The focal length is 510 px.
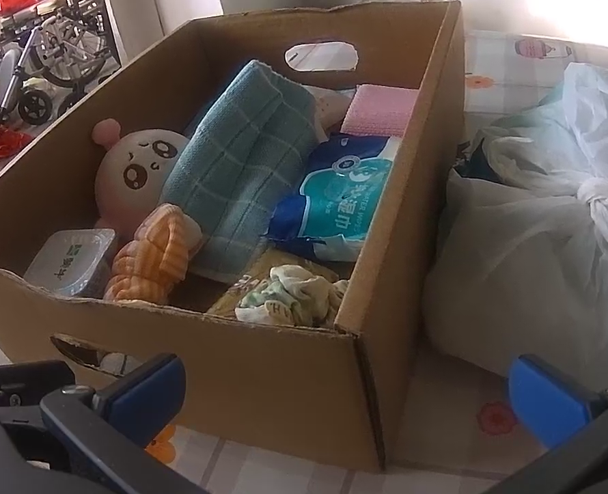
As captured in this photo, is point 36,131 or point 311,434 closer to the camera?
point 311,434

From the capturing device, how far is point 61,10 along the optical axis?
1663 millimetres

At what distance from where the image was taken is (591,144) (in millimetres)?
247

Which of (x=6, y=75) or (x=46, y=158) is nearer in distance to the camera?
(x=46, y=158)

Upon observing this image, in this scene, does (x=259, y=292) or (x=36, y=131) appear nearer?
(x=259, y=292)

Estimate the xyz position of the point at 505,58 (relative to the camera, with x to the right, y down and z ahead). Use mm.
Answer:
(261, -248, 603)

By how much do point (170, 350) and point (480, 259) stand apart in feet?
0.528

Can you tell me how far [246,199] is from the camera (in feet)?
1.224

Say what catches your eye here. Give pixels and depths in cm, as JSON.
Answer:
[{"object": "crumpled pale sock", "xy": [291, 298], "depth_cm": 26.4}, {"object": "blue checked towel", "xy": [236, 158], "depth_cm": 38.2}, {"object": "cardboard box", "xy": [270, 391], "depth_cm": 21.7}, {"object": "orange striped cloth", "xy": [154, 261], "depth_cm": 32.2}, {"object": "white lidded tub", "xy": [72, 254], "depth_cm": 32.7}, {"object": "pink plush doll", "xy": [134, 172], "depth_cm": 38.3}]

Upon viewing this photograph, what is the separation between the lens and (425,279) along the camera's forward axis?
0.287 m

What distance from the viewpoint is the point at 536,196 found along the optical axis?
258 millimetres

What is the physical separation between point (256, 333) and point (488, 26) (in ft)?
6.671

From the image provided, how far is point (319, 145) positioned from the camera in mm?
413

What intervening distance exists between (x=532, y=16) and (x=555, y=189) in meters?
1.854

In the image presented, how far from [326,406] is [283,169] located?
0.219 meters

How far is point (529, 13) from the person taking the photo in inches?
67.51

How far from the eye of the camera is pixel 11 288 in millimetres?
243

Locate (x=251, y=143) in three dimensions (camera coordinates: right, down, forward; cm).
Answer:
(-4.1, -7.8, 38.4)
